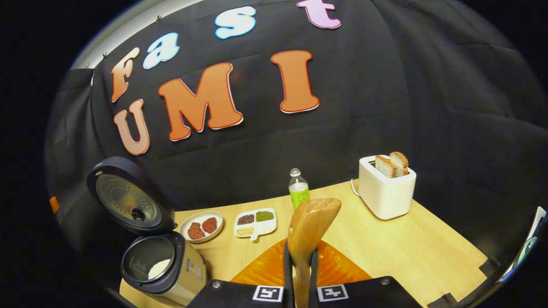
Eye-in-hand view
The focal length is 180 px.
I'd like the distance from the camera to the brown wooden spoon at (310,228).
9.8cm.

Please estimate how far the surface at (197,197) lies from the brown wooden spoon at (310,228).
Best guess: 85.8cm.

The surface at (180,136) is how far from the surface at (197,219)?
About 42.6cm apart.

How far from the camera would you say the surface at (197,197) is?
81.5cm, roughly.

